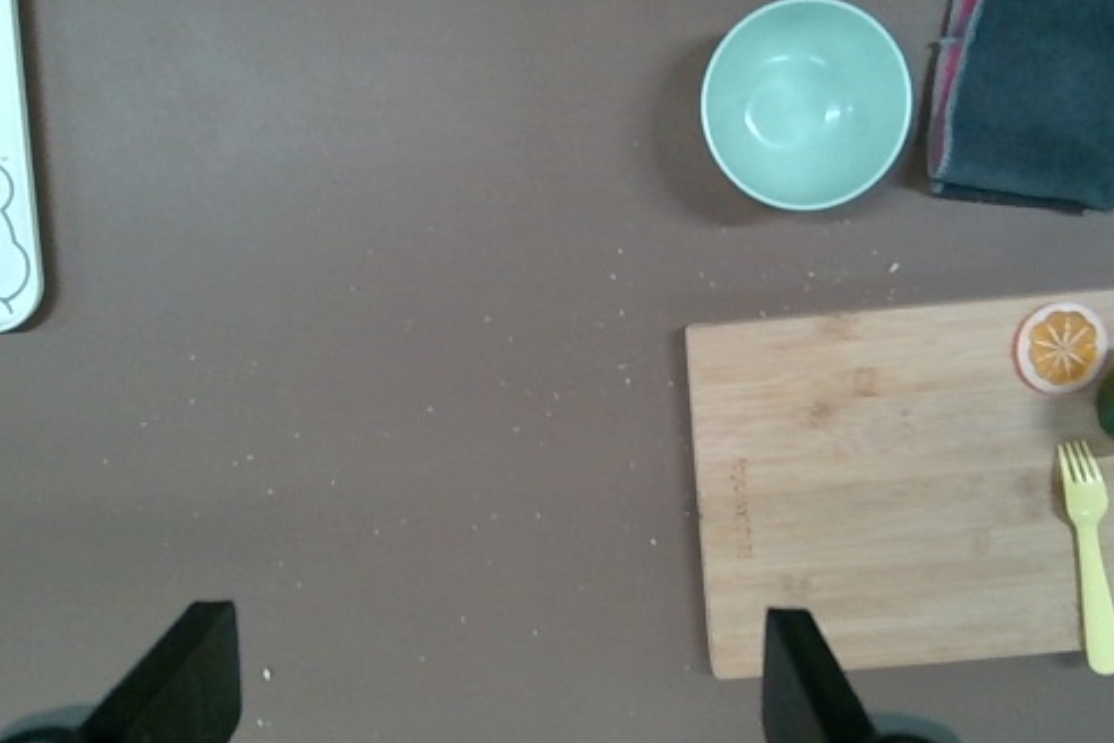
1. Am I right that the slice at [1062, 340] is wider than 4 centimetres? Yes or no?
Yes
